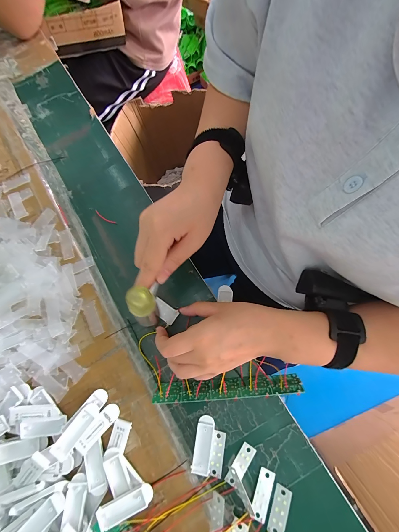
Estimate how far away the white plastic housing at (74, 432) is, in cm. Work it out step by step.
Edges: (97, 405), (54, 457)
Real size ≈ 7.9 cm
Size in pixels = √((97 − 54)² + (457 − 405)²) = 67 px
Focal length ≈ 220 px
Distance from the camera = focal length × real size / size in pixels = 220 × 7.9 / 67 = 25.9 cm
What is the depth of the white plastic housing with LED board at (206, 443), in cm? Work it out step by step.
Edges: (211, 417), (203, 477)
Real size ≈ 7.2 cm
Size in pixels = √((211 − 203)² + (477 − 417)²) = 61 px
Distance from the camera = focal length × real size / size in pixels = 220 × 7.2 / 61 = 26.0 cm
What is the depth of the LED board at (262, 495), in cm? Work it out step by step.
Edges: (269, 470), (256, 520)
Real size ≈ 5.8 cm
Size in pixels = √((269 − 256)² + (520 − 470)²) = 52 px
Distance from the camera = focal length × real size / size in pixels = 220 × 5.8 / 52 = 24.5 cm
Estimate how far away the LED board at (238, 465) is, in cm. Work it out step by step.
Edges: (250, 445), (230, 485)
Real size ≈ 5.1 cm
Size in pixels = √((250 − 230)² + (485 − 445)²) = 45 px
Distance from the camera = focal length × real size / size in pixels = 220 × 5.1 / 45 = 24.9 cm
